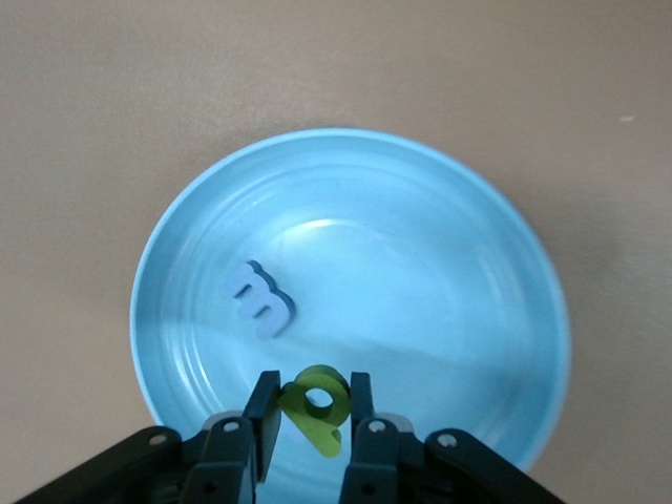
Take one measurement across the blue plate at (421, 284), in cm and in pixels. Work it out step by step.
Actual size ≈ 18.8 cm
Edge pixels: (137, 270), (565, 310)
Size in pixels = √((565 - 137)² + (310 - 270)²) = 430 px
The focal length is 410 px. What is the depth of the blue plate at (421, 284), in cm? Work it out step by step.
Distance = focal length × actual size / size in pixels = 410 × 18.8 / 430 = 17.9 cm
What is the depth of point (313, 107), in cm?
18.8
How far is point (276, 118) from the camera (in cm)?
19.1
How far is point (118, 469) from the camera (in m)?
0.097
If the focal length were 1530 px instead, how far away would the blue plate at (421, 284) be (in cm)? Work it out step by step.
Distance = focal length × actual size / size in pixels = 1530 × 18.8 / 430 = 66.9 cm
